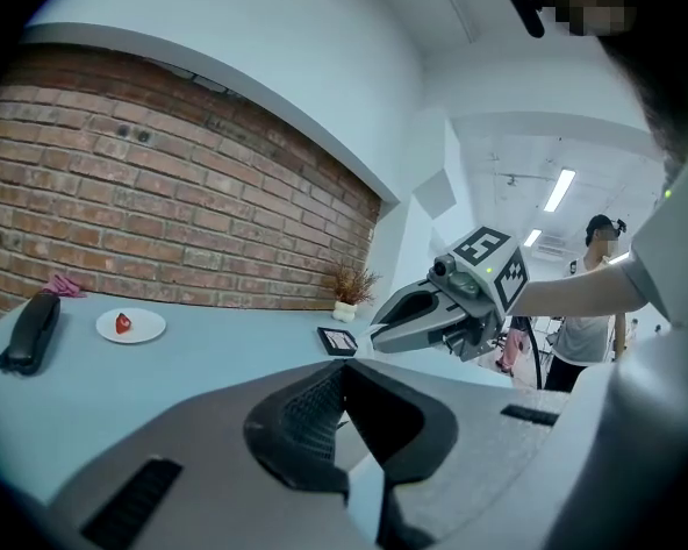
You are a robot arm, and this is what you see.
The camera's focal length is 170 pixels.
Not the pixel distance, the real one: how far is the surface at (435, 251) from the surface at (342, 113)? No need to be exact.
1796 mm.
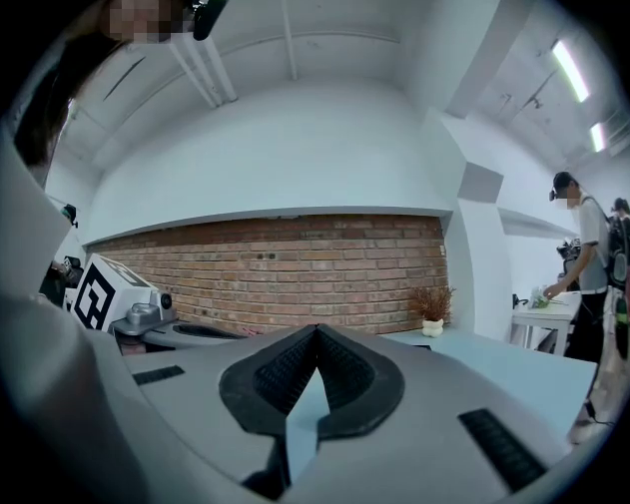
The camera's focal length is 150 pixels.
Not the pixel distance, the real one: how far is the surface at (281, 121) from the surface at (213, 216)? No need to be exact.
841 mm.
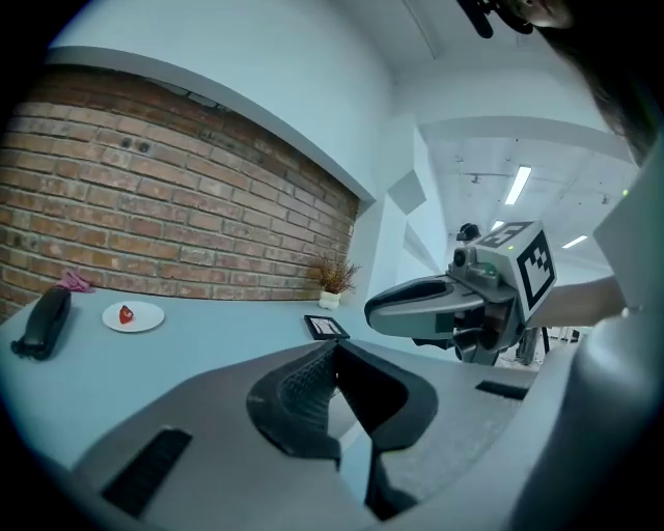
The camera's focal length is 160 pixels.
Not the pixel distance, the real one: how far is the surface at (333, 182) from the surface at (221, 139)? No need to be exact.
587 mm.
